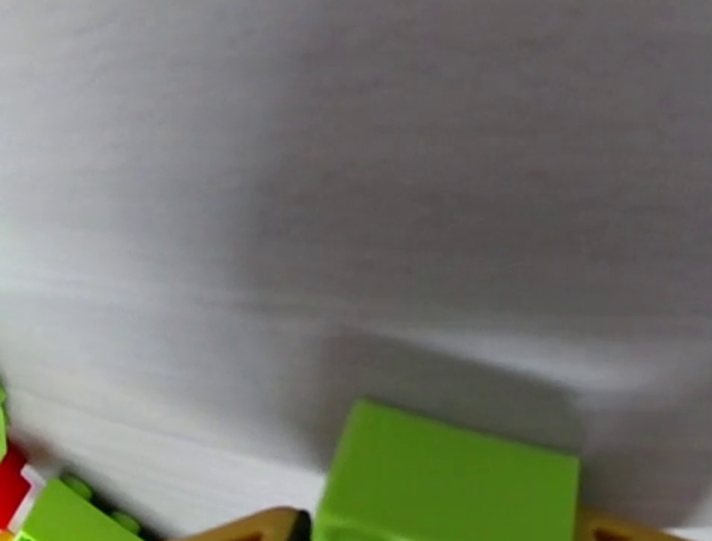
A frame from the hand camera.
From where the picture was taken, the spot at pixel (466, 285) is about 2.6 inches away.
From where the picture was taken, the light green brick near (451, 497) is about 2.9 inches away.
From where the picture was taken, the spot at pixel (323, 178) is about 2.5 inches away.
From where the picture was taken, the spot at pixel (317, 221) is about 2.6 inches away.
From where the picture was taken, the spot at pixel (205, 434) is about 4.1 inches away.
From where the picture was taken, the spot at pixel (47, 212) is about 3.2 inches away.
